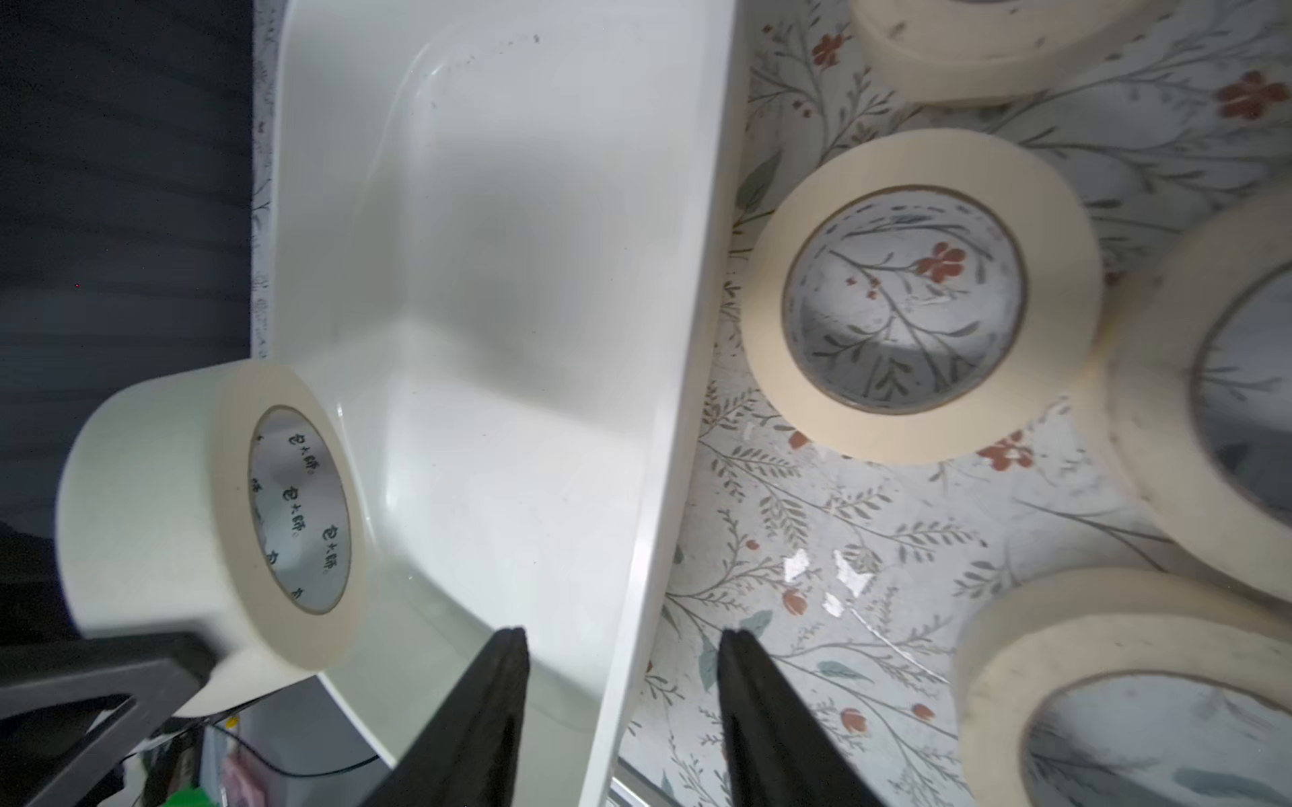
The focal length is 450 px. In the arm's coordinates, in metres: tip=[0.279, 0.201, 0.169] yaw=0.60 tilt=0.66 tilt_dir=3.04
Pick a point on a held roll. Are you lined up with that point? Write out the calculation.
Held roll: at (174, 503)
Going straight down, the gripper lands at: (789, 485)
Error right in the picture ≈ -0.132 m
Error up in the picture ≈ 0.019 m, after correcting for the viewing angle (in raw pixels, the point is below the landing spot)
Picture right, in the arm's axes = (cos(yaw), sin(yaw)) = (cos(0.60), sin(0.60)) = (0.825, 0.565)
Picture up, in the arm's axes = (-sin(yaw), cos(yaw)) = (-0.565, 0.825)
Move = error right × picture right + error up × picture up = -0.132 × (0.825, 0.565) + 0.019 × (-0.565, 0.825) = (-0.120, -0.059) m
Goal = tip + move = (0.279, 0.201) + (-0.120, -0.059) = (0.159, 0.142) m
Length of the move = √((-0.120)² + (-0.059)²) = 0.134 m
Lined up (within 0.02 m)? 0.134 ≥ 0.02, so no
